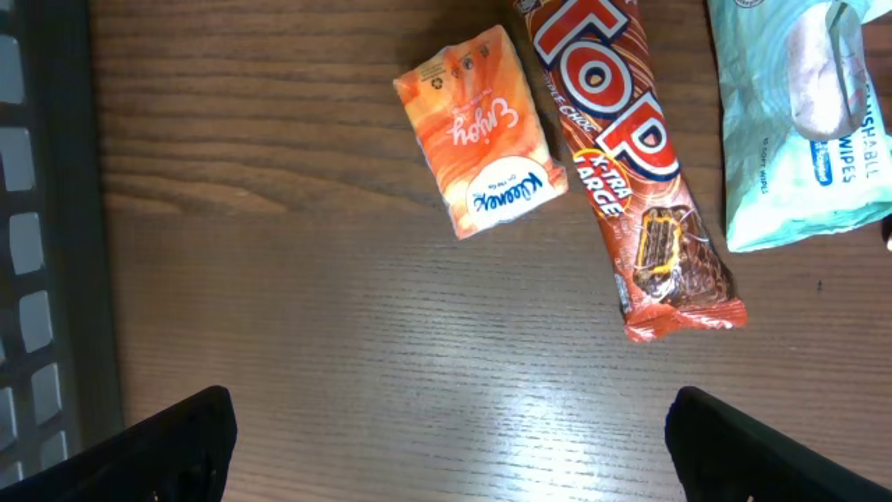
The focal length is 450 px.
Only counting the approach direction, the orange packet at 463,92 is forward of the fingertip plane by 0.122 meters.
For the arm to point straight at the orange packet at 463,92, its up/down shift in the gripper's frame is 0.049 meters up.
